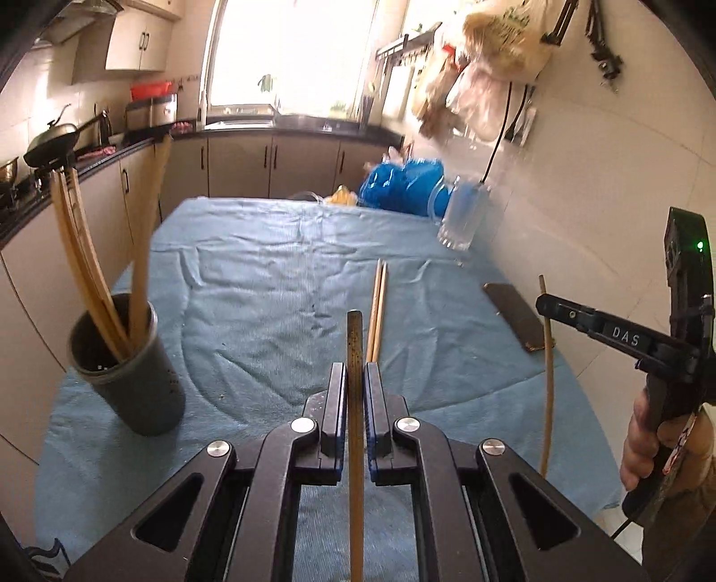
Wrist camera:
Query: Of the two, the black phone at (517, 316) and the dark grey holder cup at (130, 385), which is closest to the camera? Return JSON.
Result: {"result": "dark grey holder cup"}
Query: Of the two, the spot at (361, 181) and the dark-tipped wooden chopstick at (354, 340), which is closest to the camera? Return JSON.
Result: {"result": "dark-tipped wooden chopstick at (354, 340)"}
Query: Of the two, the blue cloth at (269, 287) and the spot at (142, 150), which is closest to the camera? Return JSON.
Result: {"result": "blue cloth at (269, 287)"}
